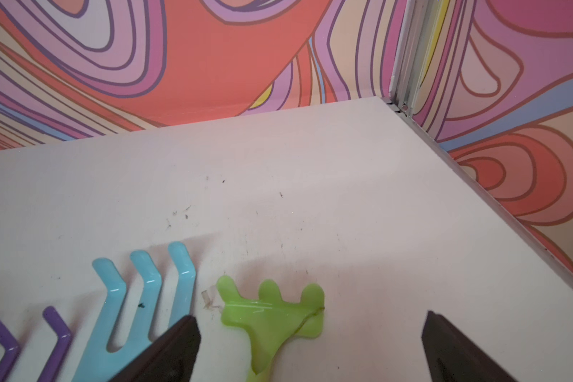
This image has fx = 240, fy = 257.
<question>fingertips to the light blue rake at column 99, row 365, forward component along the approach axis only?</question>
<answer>Roughly 25 mm ahead of the tips.</answer>
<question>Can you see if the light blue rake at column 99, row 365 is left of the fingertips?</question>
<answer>yes</answer>
